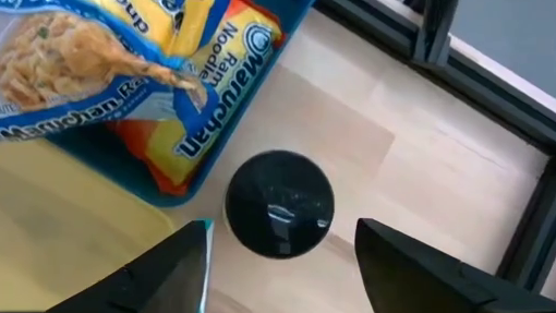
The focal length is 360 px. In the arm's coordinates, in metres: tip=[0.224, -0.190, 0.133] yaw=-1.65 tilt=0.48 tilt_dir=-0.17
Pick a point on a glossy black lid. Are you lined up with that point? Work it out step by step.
Glossy black lid: pixel (280, 199)
Going straight down, the gripper lands at: (277, 238)
Error right in the image ≈ 0.002 m
Error up in the image ≈ 0.015 m
Image right, in the arm's axes = (cos(yaw), sin(yaw)) = (cos(-1.65), sin(-1.65)) = (-0.079, -0.997)
Image up, in the arm's axes = (-sin(yaw), cos(yaw)) = (0.997, -0.079)
Move = error right × image right + error up × image up = 0.002 × (-0.079, -0.997) + 0.015 × (0.997, -0.079) = (0.015, -0.003) m
Target = tip + move = (0.224, -0.190) + (0.015, -0.003) = (0.239, -0.193) m
Length of the move = √(0.015² + (-0.003)²) = 0.015 m
Lined up (within 0.02 m)? 0.015 < 0.02, so yes
